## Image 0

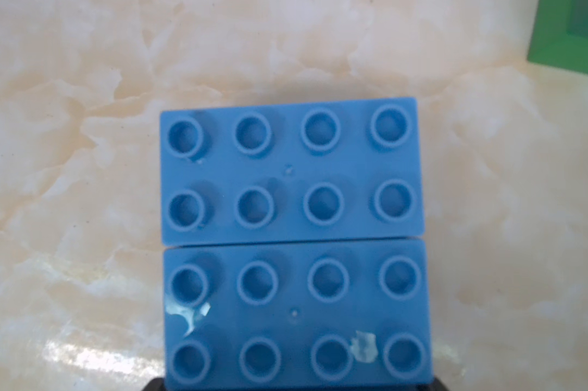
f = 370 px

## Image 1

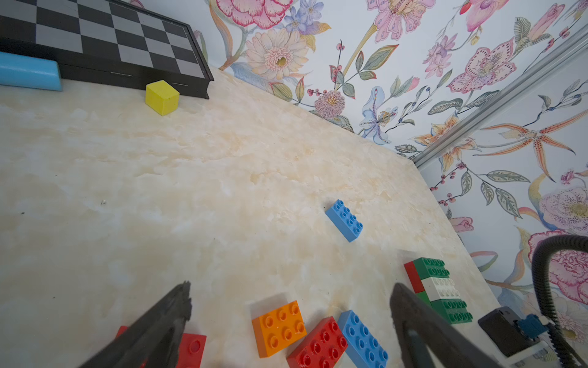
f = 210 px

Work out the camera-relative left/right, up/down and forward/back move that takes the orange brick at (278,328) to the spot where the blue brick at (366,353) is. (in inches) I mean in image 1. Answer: 3.9 in right, 1.9 in down, 1.2 in forward
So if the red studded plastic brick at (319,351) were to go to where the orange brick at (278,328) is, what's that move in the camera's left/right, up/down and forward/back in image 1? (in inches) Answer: 1.6 in left, 1.0 in up, 0.2 in back
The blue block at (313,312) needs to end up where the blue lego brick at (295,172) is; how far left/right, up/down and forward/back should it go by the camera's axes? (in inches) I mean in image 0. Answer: 0.2 in left, 1.2 in up, 0.1 in forward
